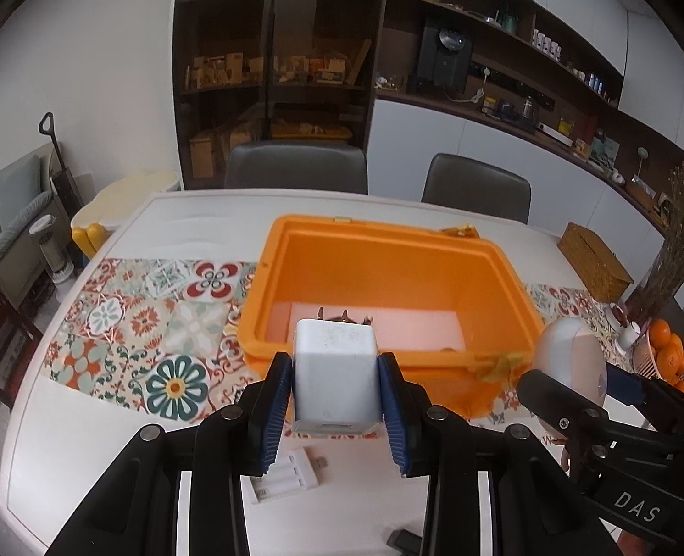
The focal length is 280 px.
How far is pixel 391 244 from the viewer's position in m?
0.34

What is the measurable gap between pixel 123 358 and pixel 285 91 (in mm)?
1552

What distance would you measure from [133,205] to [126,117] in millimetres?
632

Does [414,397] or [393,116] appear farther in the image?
[393,116]

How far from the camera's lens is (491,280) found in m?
0.33

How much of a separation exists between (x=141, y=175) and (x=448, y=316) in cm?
182.2

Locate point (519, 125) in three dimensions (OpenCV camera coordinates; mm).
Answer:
(954, -826, 1135)

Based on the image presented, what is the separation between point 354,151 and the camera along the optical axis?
0.69 m

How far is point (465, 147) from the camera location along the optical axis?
104.1 cm

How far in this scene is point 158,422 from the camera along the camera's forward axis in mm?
251

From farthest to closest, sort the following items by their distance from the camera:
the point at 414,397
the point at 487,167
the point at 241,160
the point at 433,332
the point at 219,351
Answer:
the point at 487,167
the point at 241,160
the point at 433,332
the point at 219,351
the point at 414,397

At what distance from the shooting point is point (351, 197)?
701mm

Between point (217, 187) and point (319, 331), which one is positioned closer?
point (319, 331)

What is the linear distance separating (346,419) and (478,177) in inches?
32.90

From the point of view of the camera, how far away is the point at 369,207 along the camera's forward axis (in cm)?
67.9

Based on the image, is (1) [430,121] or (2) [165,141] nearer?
(1) [430,121]

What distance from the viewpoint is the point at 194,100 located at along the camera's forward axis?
0.97 m

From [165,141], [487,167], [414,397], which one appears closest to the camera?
[414,397]

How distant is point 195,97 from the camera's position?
96.8cm

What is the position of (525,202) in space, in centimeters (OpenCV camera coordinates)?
(59.8, -24.9, 75.4)

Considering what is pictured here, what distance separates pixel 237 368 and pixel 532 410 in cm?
32.3

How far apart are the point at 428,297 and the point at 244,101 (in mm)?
1261

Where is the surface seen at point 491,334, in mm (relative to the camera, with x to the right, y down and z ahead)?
(191, 70, 319)
